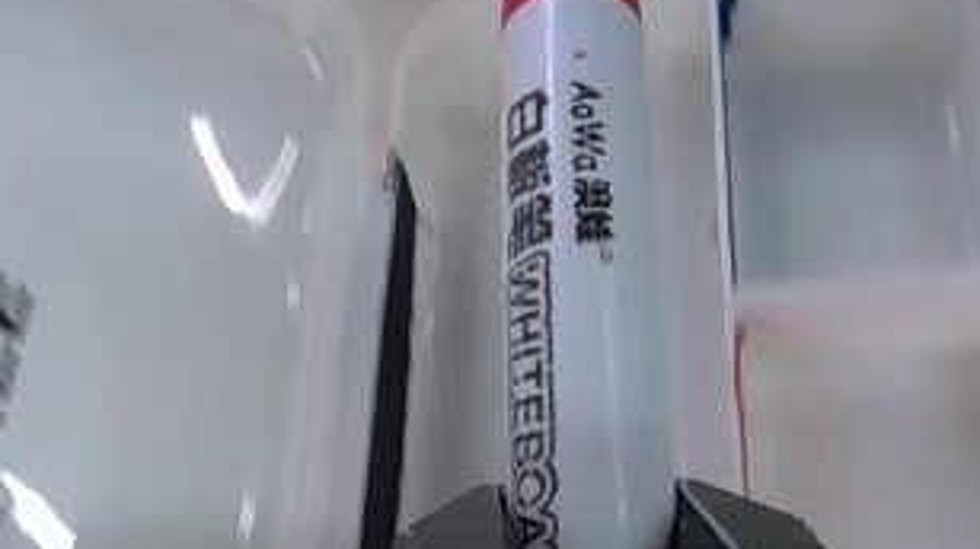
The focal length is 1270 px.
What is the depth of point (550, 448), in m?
0.096
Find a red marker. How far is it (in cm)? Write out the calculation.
Position in the image: (588, 384)
Endpoints: (509, 491), (671, 486)
Size in the image = √((671 − 509)² + (491 − 486)²) = 162 px
True size ≈ 1.2 cm
Distance = focal length × true size / size in the image = 1270 × 1.2 / 162 = 9.4 cm
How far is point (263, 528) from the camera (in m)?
0.172
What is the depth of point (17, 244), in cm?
15.9
